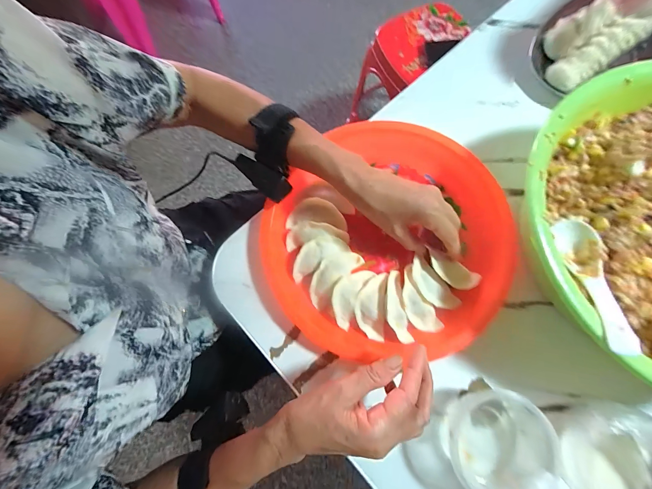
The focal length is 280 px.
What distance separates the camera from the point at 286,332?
0.341 m

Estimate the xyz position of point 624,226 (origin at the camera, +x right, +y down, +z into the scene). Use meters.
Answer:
(0.301, -0.018, 0.280)

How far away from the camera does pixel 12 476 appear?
4.97 inches

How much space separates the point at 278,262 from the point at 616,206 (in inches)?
14.78

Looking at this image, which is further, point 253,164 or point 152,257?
point 253,164

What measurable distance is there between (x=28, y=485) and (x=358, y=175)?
1.054ft

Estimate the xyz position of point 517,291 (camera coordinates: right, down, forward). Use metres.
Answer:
(0.239, 0.059, 0.347)

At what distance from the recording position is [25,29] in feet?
0.573

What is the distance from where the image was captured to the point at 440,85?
0.402m

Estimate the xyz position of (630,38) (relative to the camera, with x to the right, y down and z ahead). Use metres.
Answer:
(0.436, -0.296, 0.400)

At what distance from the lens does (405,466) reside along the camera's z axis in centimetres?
30.6

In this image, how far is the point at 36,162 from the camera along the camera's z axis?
0.590ft

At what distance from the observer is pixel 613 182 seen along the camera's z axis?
303mm

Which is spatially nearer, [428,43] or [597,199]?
[597,199]

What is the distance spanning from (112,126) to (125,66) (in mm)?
50

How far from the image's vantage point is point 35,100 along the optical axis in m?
0.180

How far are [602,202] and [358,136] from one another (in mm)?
282

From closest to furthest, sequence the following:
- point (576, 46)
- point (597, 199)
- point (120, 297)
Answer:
point (120, 297)
point (597, 199)
point (576, 46)

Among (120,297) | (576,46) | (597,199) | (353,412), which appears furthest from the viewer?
(576,46)

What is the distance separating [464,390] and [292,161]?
0.327 meters

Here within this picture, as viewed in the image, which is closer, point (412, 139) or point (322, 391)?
point (322, 391)

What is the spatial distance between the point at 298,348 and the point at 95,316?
8.03 inches

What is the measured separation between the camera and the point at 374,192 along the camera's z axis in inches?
11.24
